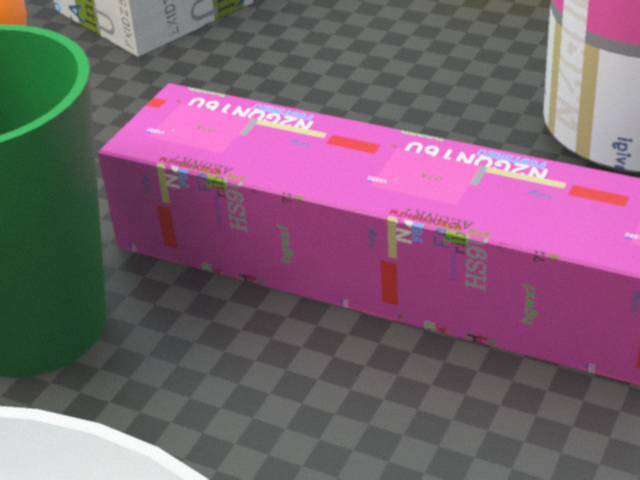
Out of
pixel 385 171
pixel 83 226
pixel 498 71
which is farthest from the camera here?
pixel 498 71

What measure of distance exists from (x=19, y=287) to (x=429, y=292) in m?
0.119

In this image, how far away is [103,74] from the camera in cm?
50.7

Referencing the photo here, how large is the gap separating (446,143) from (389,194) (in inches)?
1.25

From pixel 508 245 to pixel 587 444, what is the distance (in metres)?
0.059

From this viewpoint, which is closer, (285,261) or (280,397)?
(280,397)

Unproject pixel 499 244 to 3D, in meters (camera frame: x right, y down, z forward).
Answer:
(0.050, 0.001, 0.341)

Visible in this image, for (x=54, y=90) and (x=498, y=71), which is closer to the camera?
(x=54, y=90)

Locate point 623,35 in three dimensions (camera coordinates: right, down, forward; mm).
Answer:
(99, -67, 395)

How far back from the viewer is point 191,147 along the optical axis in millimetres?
387

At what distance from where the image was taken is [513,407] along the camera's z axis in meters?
0.346

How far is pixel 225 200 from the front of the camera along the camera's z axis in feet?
1.238

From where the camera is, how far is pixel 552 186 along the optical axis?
360 mm

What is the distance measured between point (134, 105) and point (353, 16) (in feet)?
0.362

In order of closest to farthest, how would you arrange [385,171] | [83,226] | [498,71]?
1. [83,226]
2. [385,171]
3. [498,71]

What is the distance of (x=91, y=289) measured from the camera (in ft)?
1.194

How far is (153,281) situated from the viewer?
1.311ft

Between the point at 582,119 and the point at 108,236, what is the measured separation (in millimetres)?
170

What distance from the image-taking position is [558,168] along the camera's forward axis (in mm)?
366

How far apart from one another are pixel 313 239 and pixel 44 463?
0.392 feet

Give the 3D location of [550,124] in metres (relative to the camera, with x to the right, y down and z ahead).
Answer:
(0.084, -0.042, 0.444)

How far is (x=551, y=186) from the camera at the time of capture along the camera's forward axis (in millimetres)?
360
